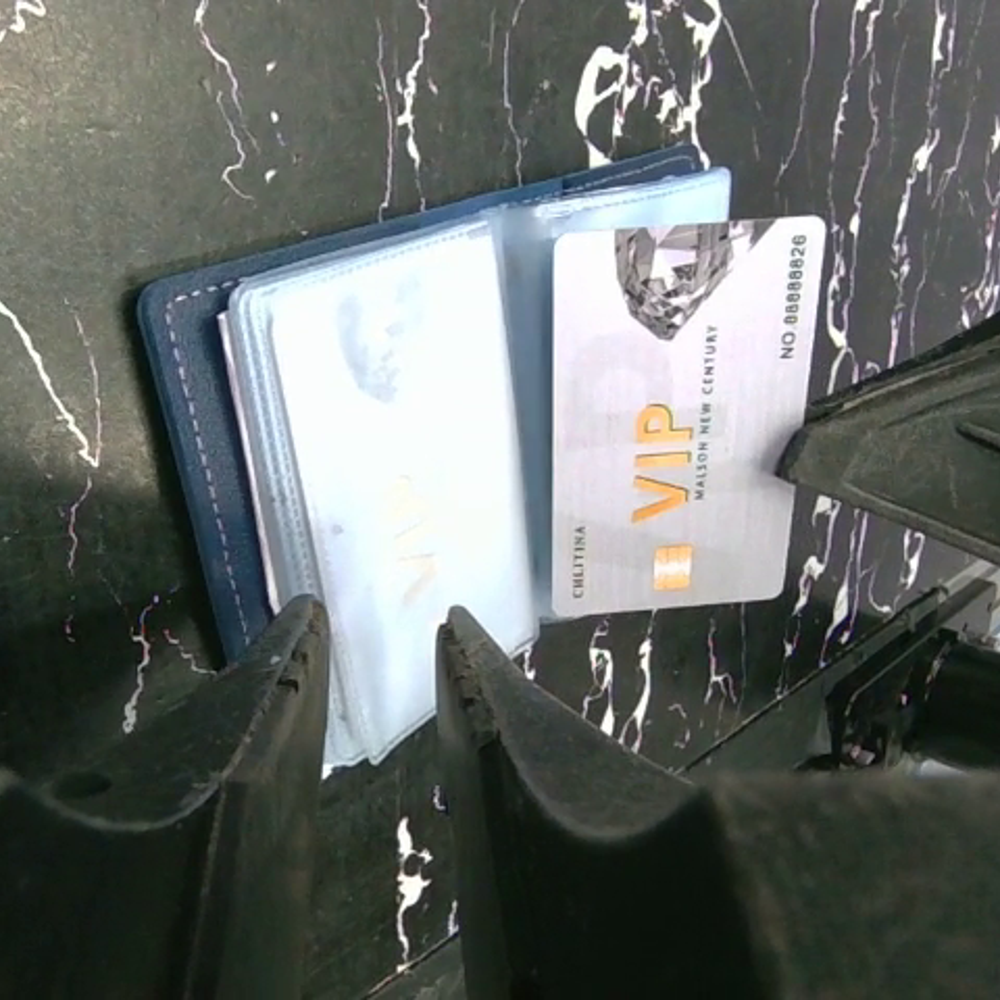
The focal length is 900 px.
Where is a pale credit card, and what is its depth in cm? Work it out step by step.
Pixel: (686, 301)
Edges: (555, 416), (801, 416)
Span in the image = 801 - 555 = 246 px
Actual span ≈ 5.2 cm
Distance = focal length · actual span / span in the image = 900 · 5.2 / 246 = 19.0 cm
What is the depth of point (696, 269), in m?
0.174
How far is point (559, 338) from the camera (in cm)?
18.0
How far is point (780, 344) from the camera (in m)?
0.182
